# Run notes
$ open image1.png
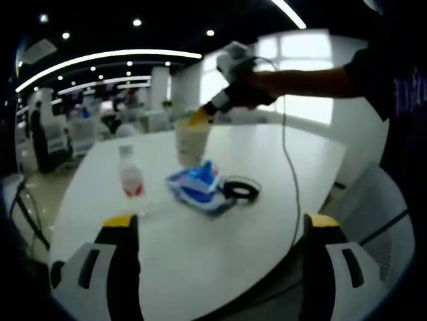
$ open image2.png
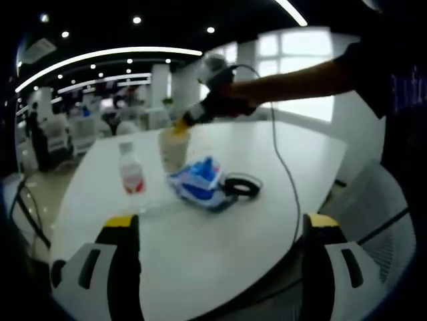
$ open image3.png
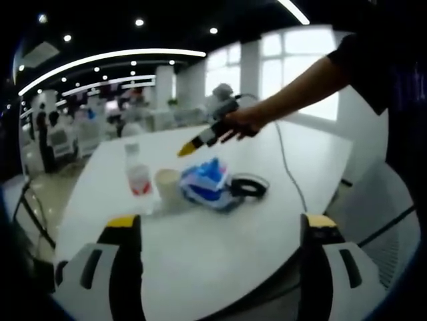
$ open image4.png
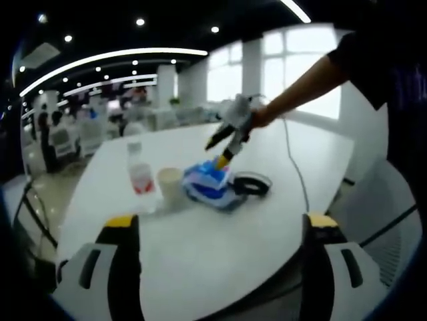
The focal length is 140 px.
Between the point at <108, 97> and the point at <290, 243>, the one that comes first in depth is the point at <290, 243>.
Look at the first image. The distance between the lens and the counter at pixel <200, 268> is 18.9 centimetres.
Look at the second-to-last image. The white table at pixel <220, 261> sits 20.1 centimetres from the camera.
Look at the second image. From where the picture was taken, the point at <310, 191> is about 39.9 centimetres away.
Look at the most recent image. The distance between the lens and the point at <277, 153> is 67.0 centimetres.
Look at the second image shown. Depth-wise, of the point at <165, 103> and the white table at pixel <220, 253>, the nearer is the white table at pixel <220, 253>.
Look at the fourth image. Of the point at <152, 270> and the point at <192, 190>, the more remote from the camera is the point at <192, 190>.
